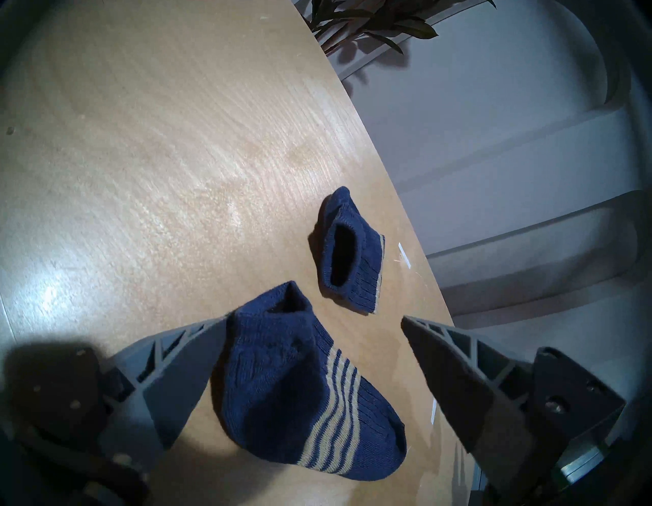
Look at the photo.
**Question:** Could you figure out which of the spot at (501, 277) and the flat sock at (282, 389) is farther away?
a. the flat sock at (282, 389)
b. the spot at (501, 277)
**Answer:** b

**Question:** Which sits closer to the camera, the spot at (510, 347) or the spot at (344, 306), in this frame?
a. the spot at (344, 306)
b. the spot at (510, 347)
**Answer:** a

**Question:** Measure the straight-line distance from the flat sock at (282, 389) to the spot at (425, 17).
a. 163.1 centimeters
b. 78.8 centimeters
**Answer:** a

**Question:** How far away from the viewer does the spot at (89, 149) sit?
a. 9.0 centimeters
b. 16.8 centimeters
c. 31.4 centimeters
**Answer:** a

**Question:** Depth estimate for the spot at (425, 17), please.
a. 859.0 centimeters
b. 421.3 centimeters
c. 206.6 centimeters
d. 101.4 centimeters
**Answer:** d

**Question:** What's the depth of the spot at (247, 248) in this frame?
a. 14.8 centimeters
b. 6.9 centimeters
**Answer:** a

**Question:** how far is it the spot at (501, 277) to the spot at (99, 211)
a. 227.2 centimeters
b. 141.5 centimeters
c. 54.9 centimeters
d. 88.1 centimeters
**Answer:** a

